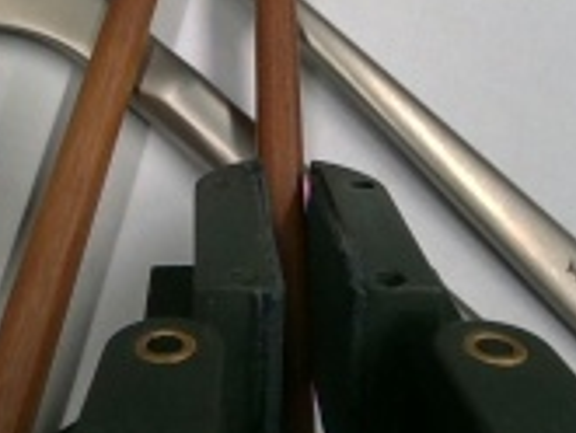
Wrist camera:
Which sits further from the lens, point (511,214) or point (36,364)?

Point (511,214)

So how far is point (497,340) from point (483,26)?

9.5 centimetres

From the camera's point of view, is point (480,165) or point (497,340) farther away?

Point (480,165)

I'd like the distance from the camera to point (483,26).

14.8 centimetres

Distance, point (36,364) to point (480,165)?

7.9 centimetres

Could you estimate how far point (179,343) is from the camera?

6.8 centimetres

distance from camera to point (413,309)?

7.2 centimetres

